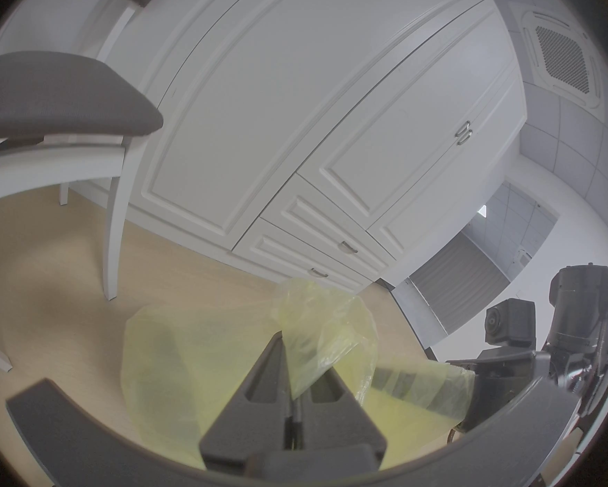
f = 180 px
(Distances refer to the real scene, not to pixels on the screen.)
The estimated distance from pixel (421, 257) to pixel (429, 278) is 449 centimetres.
Relative to the camera, pixel (259, 131) sits at a depth of 40 centimetres.
The distance of pixel (232, 155) from pixel (259, 131) is about 10 centimetres.
Measured from the camera, the closer of pixel (133, 263) and pixel (182, 93) is pixel (182, 93).
The scene depth at pixel (429, 278) is 553 centimetres.
The scene depth at pixel (159, 208) is 45 centimetres.
The scene depth at pixel (421, 257) is 220 centimetres.
The distance of pixel (182, 93) from pixel (159, 208) is about 34 centimetres.
